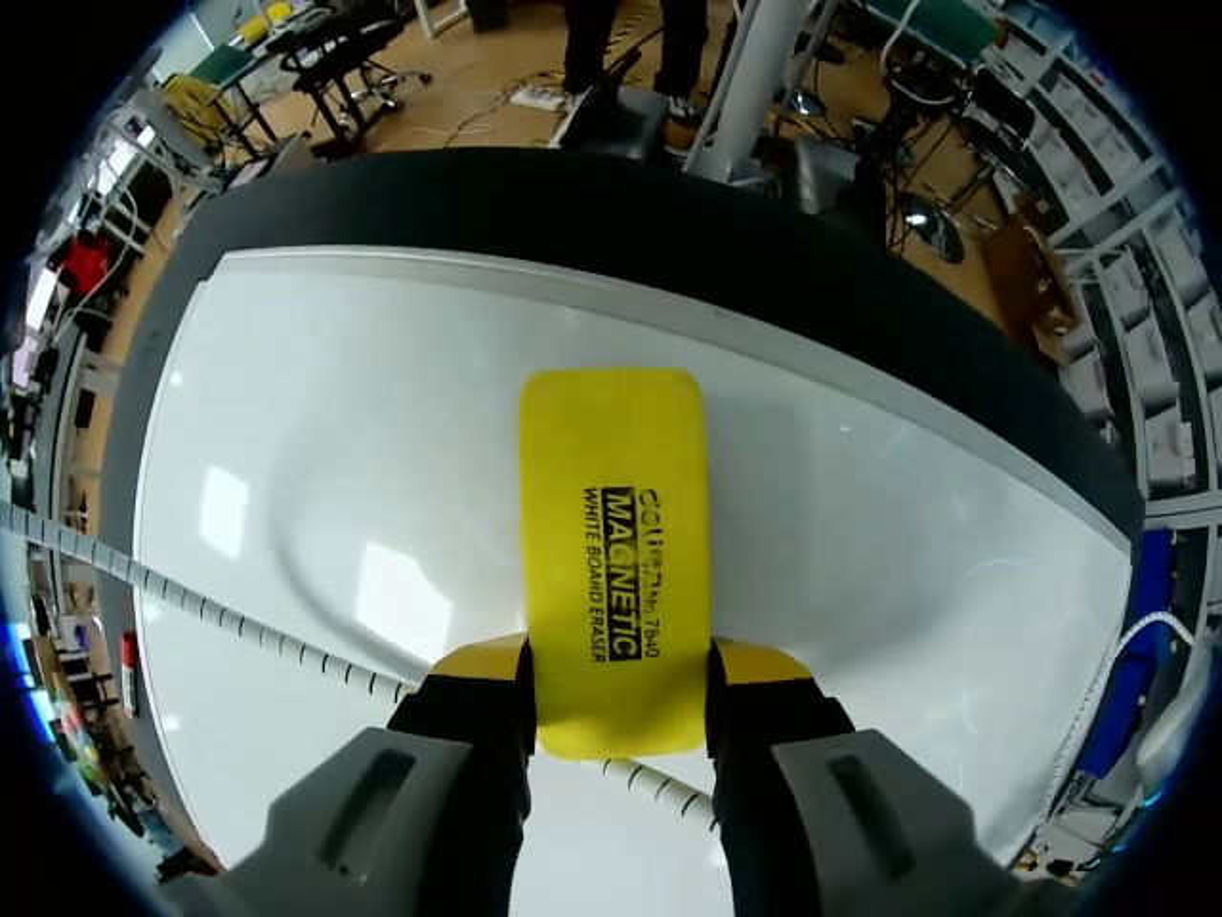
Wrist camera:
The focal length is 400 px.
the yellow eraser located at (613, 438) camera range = 0.095 metres
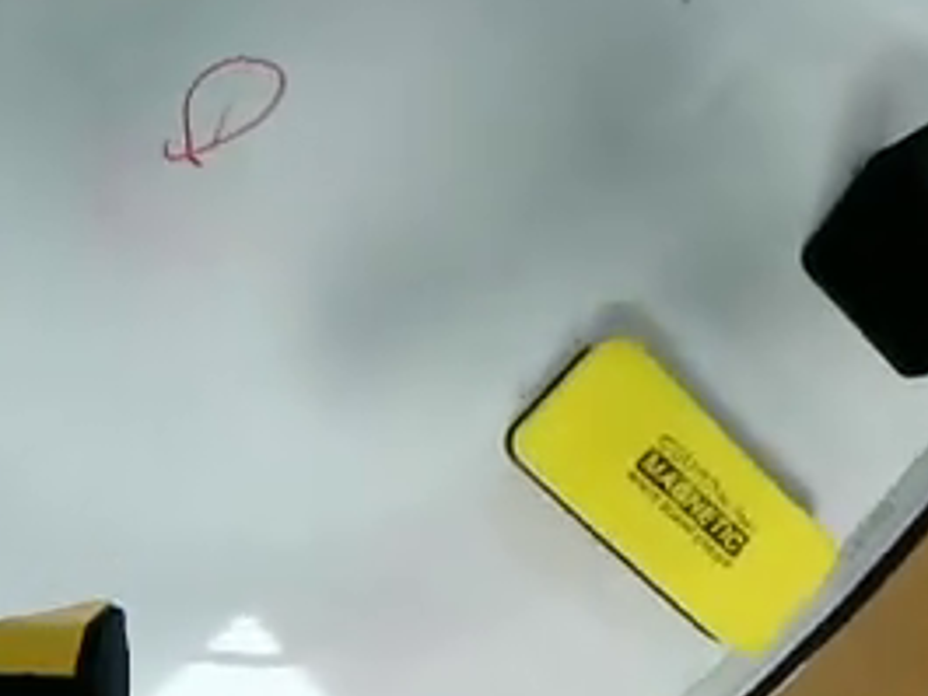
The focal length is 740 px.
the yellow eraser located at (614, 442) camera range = 0.214 metres
